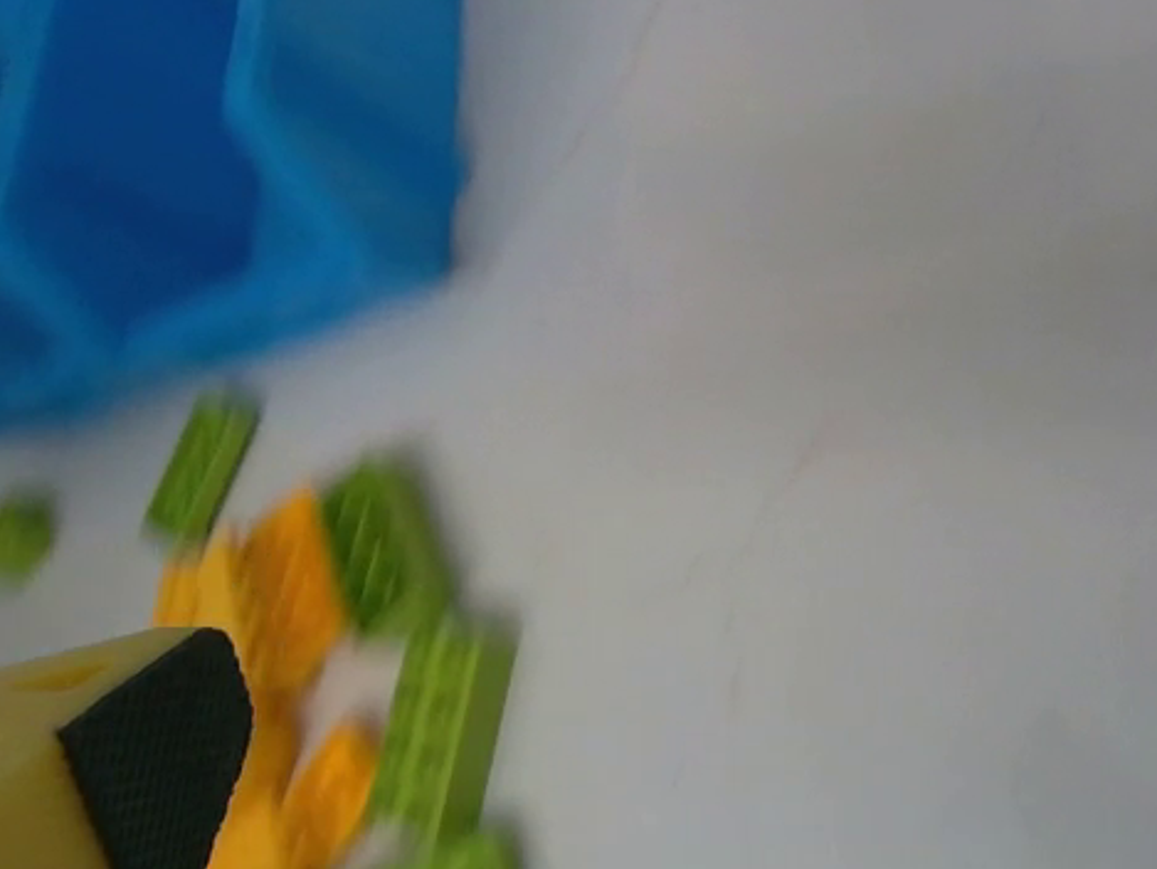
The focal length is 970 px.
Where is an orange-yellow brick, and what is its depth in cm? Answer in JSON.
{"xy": [287, 571], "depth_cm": 35.5}
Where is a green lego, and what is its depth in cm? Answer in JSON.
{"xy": [188, 502], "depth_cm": 41.3}
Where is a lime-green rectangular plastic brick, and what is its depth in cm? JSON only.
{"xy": [435, 764], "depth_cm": 30.1}
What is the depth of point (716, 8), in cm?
37.3
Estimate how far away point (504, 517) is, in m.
0.342
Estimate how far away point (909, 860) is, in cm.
24.5
